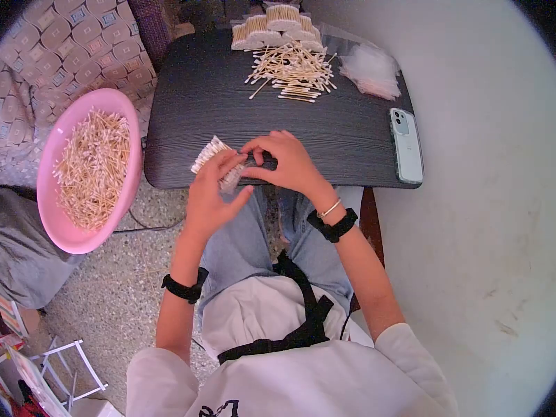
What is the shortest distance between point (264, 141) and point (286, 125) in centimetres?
7.4

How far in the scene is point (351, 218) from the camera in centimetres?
33.1

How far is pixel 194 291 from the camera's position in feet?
1.023

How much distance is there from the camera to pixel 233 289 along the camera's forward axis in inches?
15.59

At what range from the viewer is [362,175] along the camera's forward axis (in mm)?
370

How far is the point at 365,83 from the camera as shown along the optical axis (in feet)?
1.238

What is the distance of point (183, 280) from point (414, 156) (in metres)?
0.505

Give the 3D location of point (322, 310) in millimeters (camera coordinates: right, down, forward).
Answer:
(87, 196, 372)

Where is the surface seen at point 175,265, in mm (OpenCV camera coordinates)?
(-158, 87, 293)

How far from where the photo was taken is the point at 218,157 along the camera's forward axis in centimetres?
29.6

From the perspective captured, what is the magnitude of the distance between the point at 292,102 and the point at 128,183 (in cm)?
32.4

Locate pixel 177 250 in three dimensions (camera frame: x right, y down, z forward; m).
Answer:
(-0.151, 0.062, 0.291)

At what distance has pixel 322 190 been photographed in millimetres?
326

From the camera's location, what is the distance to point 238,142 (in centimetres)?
34.5

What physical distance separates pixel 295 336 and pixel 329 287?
0.134 metres

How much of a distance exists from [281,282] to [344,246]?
0.152m

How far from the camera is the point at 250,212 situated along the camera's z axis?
417 millimetres
